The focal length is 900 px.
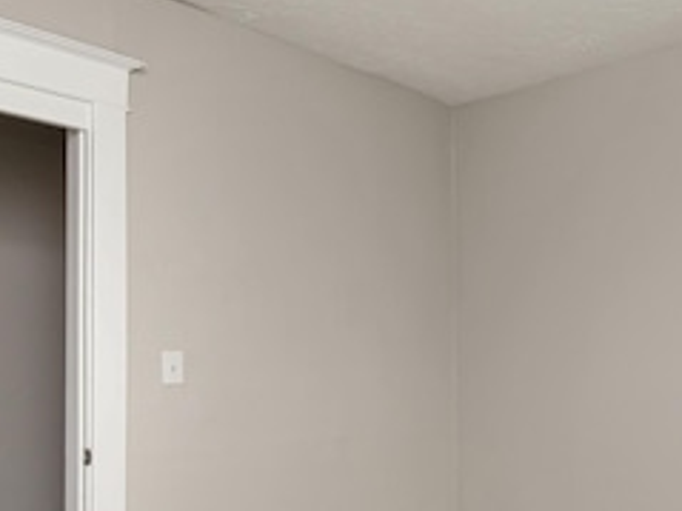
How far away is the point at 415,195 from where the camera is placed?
4.40 m

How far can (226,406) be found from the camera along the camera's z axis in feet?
11.9

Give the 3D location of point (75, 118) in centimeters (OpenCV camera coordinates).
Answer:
(-84, -43, 334)

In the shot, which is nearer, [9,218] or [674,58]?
[674,58]

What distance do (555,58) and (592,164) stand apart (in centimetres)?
47

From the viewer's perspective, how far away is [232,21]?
3.79m

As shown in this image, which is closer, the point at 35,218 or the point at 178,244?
the point at 178,244

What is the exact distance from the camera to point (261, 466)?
3.70 meters

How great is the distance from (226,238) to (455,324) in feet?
4.34

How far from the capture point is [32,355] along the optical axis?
4.71 metres

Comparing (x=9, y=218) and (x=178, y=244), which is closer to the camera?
(x=178, y=244)

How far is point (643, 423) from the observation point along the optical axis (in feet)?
11.8

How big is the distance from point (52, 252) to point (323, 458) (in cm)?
180

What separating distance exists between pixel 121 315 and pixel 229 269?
1.59ft

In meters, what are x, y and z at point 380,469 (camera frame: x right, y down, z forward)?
(0.19, 0.99, 4.11)

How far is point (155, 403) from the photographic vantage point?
3.44m

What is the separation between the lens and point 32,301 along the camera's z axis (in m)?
4.75

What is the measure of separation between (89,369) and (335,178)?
1355mm

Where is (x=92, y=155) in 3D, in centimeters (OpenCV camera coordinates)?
(-80, -32, 337)

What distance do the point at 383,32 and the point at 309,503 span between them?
196 cm

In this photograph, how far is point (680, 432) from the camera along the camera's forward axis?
11.3 feet
